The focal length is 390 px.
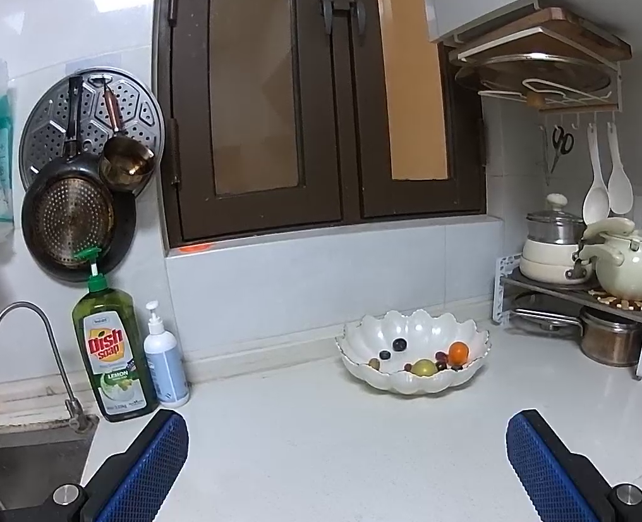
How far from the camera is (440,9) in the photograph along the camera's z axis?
696 mm

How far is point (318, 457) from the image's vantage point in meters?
0.481

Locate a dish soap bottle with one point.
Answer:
[111, 343]

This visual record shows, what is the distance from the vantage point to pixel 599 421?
0.451m

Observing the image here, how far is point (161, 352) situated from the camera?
1.988 ft

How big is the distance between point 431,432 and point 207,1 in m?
0.917

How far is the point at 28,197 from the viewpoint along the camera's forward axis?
546 mm

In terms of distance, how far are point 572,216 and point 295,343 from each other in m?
0.654

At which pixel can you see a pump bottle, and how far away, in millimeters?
[165,356], 607 millimeters

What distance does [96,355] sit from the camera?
55.4 cm

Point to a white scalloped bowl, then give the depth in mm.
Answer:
(412, 381), 570 mm

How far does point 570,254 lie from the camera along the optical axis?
0.699m

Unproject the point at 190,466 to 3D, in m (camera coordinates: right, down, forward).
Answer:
(-0.189, 0.281, 0.470)

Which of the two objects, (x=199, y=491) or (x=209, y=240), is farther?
(x=209, y=240)

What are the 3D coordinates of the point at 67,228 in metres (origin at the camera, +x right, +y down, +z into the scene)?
(-0.441, -0.068, 0.573)

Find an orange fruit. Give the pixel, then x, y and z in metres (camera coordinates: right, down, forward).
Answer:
(457, 353), at (0.251, 0.168, 0.672)

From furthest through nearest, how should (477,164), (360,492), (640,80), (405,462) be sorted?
(477,164) → (640,80) → (405,462) → (360,492)

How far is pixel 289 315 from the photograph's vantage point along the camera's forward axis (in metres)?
0.778

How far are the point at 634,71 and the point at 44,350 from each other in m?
1.382

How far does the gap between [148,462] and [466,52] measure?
0.837 metres

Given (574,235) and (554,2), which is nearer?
(554,2)
